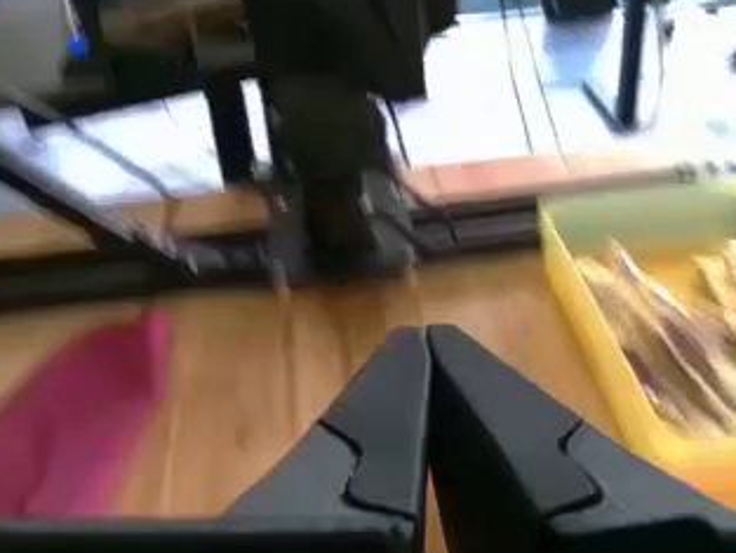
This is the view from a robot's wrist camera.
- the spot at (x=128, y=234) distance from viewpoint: 614 millimetres
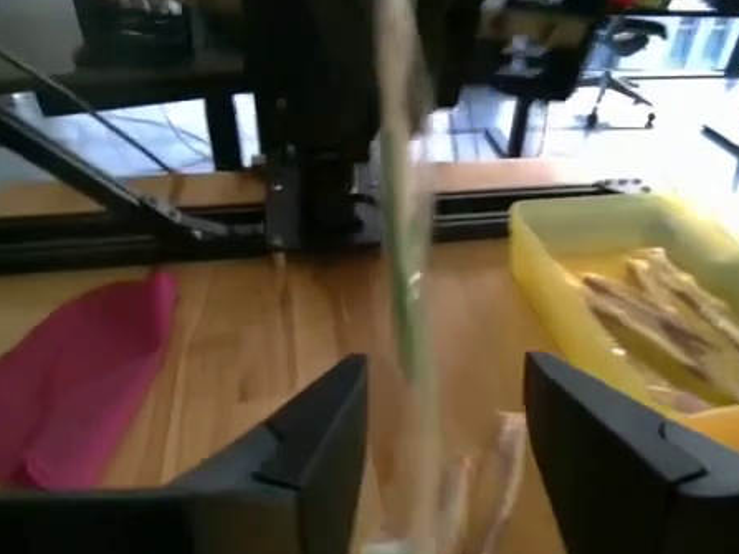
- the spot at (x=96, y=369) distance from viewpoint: 402 millimetres
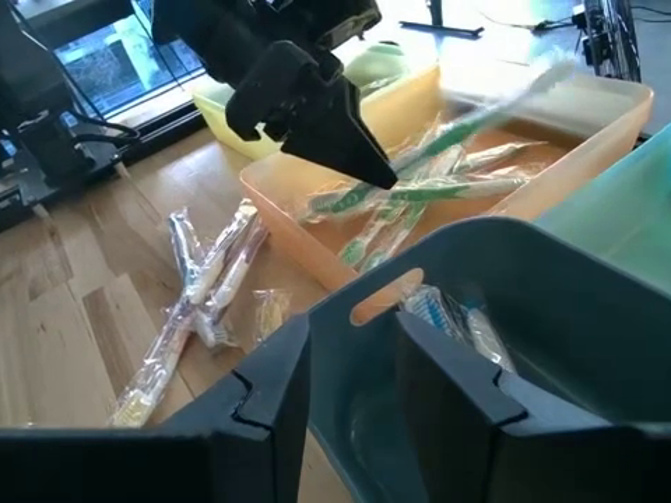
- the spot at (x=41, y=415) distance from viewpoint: 304 millimetres
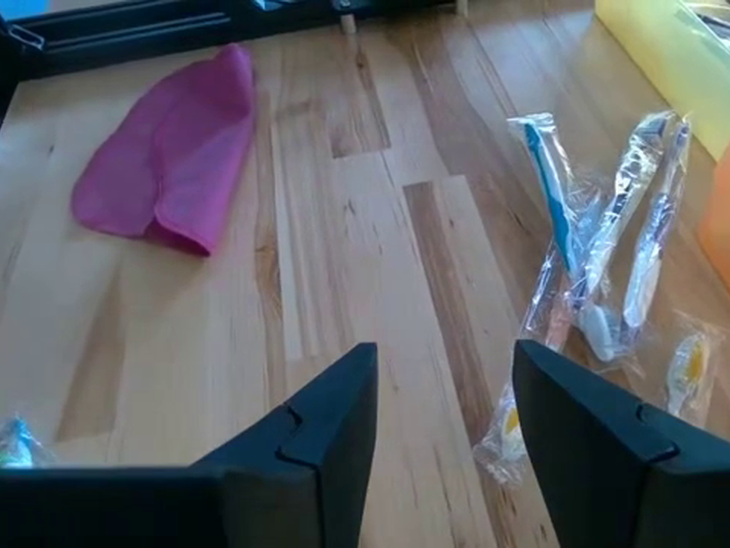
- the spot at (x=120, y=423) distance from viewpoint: 271 millimetres
